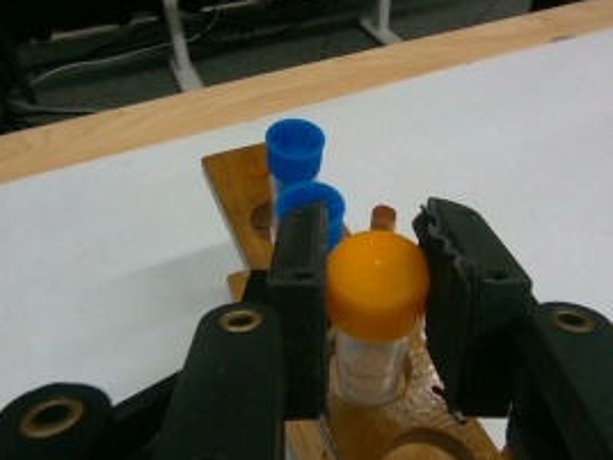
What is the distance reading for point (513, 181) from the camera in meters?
0.311

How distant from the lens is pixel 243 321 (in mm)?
73

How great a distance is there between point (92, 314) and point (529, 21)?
52.1 centimetres

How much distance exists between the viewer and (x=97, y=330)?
0.800ft

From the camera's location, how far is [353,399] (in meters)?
0.106

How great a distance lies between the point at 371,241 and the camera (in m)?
0.095

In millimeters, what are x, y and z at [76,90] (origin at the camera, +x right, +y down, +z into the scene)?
(-758, -461, 1670)

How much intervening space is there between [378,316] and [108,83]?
5.967 ft

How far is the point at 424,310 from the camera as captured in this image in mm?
92

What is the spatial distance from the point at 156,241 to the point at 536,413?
24.6 cm

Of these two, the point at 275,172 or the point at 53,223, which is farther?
the point at 53,223

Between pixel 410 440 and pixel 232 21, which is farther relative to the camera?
pixel 232 21

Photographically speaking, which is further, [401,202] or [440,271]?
[401,202]

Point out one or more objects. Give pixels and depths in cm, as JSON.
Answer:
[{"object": "orange-capped tube", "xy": [376, 287], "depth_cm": 8.9}, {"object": "blue caps", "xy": [296, 149], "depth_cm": 13.1}]

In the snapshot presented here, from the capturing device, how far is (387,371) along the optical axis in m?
0.098

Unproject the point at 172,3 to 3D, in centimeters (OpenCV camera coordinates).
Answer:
(-40.4, -68.7, 151.9)

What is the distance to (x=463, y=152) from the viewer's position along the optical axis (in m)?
0.334

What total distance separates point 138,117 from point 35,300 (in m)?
0.202
